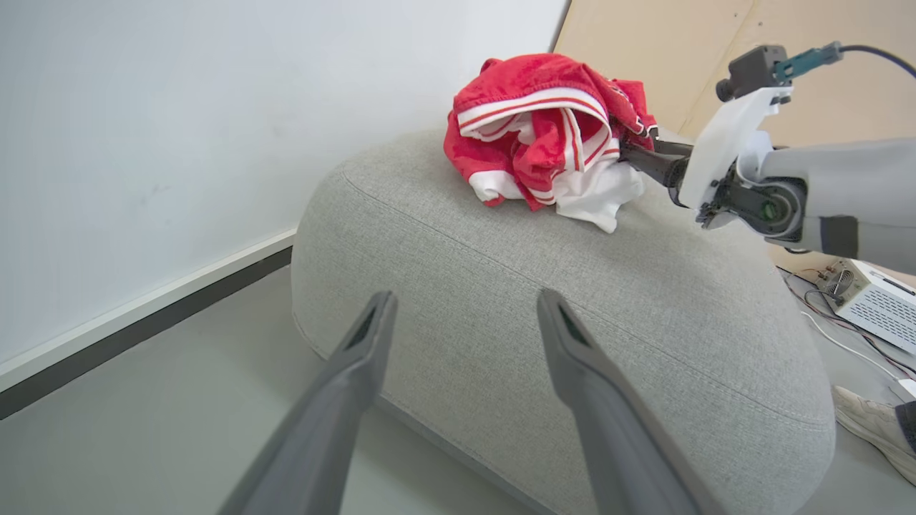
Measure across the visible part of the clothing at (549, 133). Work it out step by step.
Real size ≈ 12.7 cm
Opposite edges: (533, 209), (567, 57)
Size in pixels = √((567 - 533)² + (209 - 57)²) = 156 px
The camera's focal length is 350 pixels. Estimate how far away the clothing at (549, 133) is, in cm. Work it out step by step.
Depth = focal length × real size / size in pixels = 350 × 12.7 / 156 = 28.5 cm
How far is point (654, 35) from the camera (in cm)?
114.2
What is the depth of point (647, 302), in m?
0.287
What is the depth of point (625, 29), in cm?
117.2
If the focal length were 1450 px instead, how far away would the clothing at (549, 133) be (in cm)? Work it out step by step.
Depth = focal length × real size / size in pixels = 1450 × 12.7 / 156 = 118.0 cm
